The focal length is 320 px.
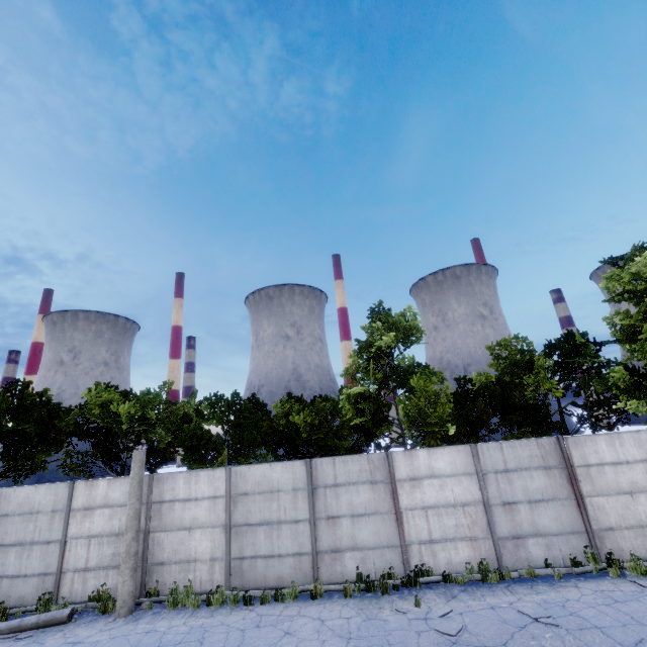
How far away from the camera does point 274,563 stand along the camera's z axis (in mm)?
10594

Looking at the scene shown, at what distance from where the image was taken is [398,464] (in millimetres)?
11336

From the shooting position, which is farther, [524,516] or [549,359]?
[549,359]

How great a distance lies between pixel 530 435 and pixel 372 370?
8241mm

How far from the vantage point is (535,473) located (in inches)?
426

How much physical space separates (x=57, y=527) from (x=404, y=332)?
15.5m

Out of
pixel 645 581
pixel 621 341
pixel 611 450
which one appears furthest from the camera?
pixel 621 341

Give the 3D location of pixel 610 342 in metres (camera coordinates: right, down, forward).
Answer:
(13.66, 0.89, 15.41)

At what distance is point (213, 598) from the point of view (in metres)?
9.78

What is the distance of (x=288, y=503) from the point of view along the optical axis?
36.5 ft

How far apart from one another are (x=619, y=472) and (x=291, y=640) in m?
11.0

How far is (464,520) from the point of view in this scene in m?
10.6

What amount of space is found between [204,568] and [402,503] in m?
6.91

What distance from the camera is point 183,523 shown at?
11195 millimetres

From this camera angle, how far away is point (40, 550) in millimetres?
11305

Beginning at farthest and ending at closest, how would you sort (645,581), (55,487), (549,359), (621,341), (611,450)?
(549,359), (621,341), (55,487), (611,450), (645,581)

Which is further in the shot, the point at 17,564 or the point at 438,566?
the point at 17,564

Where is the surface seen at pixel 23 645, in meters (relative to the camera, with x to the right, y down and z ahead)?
(-7.93, 8.51, 8.55)

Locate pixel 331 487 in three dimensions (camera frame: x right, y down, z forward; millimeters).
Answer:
(265, 5737, 11297)

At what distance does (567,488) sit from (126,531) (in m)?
14.3

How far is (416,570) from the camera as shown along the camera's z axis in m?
10.2

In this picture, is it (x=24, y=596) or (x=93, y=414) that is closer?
(x=24, y=596)

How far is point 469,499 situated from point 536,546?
2229 millimetres
